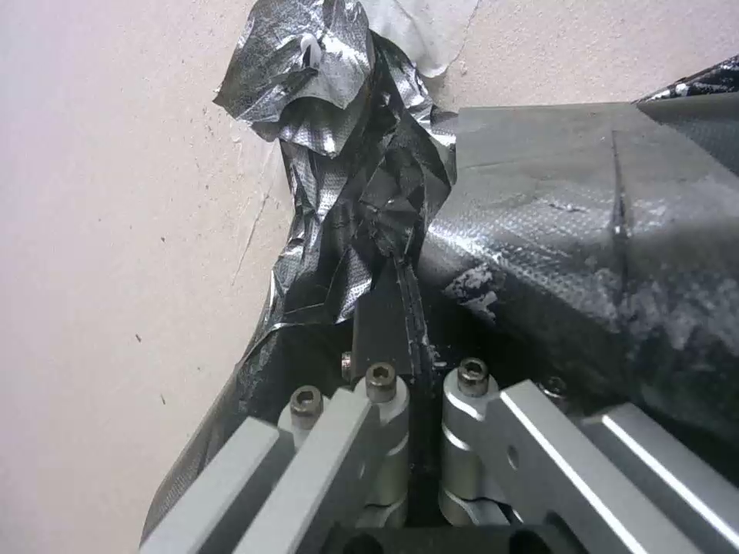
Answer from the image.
From this vantage point, how far off is the spot at pixel column 292, row 117? Reply in plain English.
The camera is separated from the spot at pixel column 292, row 117 by 14.2 centimeters.
Depth to the spot at pixel column 302, row 115, please. Reply in plain English.
In camera coordinates, the spot at pixel column 302, row 115 has a depth of 14.2 centimeters.
Give me the range from the camera to the spot at pixel column 337, row 194. Reply in plain English.
The depth of the spot at pixel column 337, row 194 is 15.0 centimeters.
How much distance separates the camera from the spot at pixel column 577, row 90? Reply in plain English.
The z-distance from the camera to the spot at pixel column 577, row 90 is 14.0 centimeters.
The spot at pixel column 307, row 162 is how far from the camera? Reply in plain English.
The distance between the camera and the spot at pixel column 307, row 162 comes out to 15.0 centimeters.
What's the z-distance of the spot at pixel column 277, row 98 from the camera? Reply in plain English.
Measured from the camera, the spot at pixel column 277, row 98 is 13.8 centimeters away.
